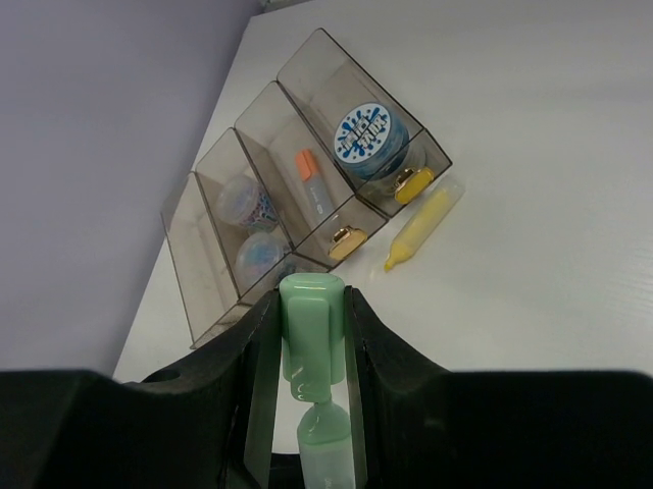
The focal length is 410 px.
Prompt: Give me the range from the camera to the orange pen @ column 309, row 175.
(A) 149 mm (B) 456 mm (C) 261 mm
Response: B

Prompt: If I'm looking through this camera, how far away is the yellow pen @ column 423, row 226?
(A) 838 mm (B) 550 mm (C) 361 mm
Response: C

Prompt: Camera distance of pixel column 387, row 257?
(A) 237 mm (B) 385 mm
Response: B

